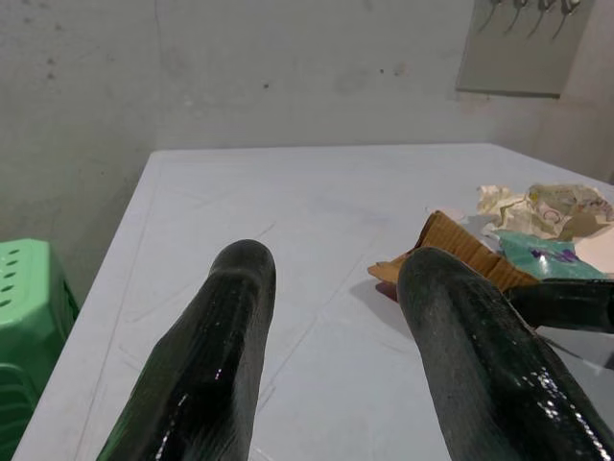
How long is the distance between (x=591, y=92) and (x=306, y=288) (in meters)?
1.02

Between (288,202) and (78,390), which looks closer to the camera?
(78,390)

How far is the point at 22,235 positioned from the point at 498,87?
107.0 centimetres

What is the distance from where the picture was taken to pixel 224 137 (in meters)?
0.83

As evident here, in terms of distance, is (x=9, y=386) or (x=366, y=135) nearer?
(x=9, y=386)

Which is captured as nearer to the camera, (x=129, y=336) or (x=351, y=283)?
(x=129, y=336)

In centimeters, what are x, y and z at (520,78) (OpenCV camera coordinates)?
(47.9, -34.9, 89.8)

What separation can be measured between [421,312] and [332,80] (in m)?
0.83

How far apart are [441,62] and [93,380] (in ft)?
2.90

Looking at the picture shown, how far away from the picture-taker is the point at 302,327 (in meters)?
0.28

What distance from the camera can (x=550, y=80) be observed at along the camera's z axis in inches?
36.15

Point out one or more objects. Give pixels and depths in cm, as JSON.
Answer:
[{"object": "green wrapper", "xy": [537, 256], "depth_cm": 34.7}]

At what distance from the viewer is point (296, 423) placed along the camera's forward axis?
205 millimetres

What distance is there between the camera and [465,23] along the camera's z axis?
843mm

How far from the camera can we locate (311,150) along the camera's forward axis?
0.85 metres

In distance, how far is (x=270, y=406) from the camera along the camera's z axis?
214mm

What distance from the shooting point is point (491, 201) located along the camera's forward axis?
439 millimetres

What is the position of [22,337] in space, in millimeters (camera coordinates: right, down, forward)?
(-373, 139, 495)
